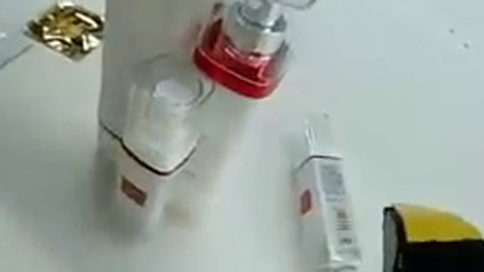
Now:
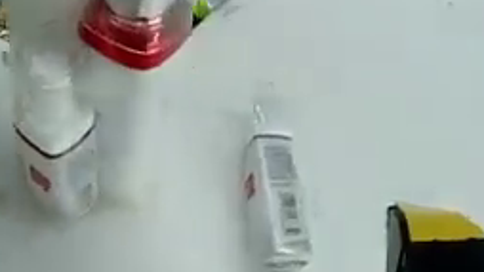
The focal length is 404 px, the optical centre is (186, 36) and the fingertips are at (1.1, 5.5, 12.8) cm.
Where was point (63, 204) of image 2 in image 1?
[151, 215]
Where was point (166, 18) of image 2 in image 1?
[275, 55]
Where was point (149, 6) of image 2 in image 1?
[265, 44]
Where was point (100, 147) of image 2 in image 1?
[196, 165]
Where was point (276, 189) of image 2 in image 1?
[331, 204]
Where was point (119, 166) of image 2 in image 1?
[205, 181]
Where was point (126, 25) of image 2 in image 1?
[242, 58]
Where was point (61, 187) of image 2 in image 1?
[157, 200]
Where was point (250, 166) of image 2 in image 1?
[306, 183]
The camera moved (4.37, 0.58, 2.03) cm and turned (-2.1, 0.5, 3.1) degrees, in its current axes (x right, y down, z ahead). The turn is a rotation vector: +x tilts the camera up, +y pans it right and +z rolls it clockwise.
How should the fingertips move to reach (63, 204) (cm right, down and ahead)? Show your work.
In image 1: (151, 215)
Lens distortion: too large to triangulate
Estimated depth ≈ 18.1 cm
Right of the camera ≈ -6.1 cm
Down from the camera ≈ 8.3 cm
From the fingertips = (right, down, depth) - fingertips = (-6.1, 8.3, 18.1) - (1.1, 5.5, 12.8) = (-7.2, 2.8, 5.3) cm
Is that point where the fingertips would close? no
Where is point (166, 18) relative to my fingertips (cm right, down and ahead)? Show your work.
In image 1: (275, 55)
Lens distortion: small
Without the rotation = (275, 55) rotated by (2.1, -0.5, -3.1) degrees = (272, 35)
Shift in x = 272 - 166 = 106 px
Pixels from centre = 272 - 186 = 86 px
Depth = (focal length * move right - pixels from centre * move ahead) / shift = (404 * 4.37 - 86 * 2.03) / 106 = (1765.48 - 174.58) / 106 = 1590.9 / 106 = 15.0 cm
Right of the camera = (x - centre x) * depth / focal length = (166 - 186) * 15.0 / 404 = -0.7 cm
Down from the camera = (y - centre y) * depth / focal length = (18 - 36) * 15.0 / 404 = -0.7 cm
From the fingertips = (right, down, depth) - fingertips = (-0.7, -0.7, 15.0) - (1.1, 5.5, 12.8) = (-1.8, -6.2, 2.2) cm
Is that point where the fingertips would close? no
